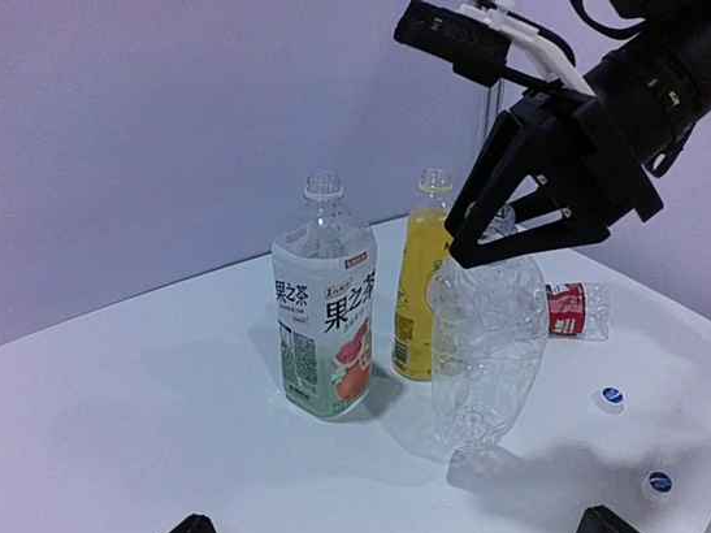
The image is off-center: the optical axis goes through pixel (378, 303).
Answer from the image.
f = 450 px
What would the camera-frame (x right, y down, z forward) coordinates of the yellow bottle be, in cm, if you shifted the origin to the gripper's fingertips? (4.5, -11.1, 31.2)
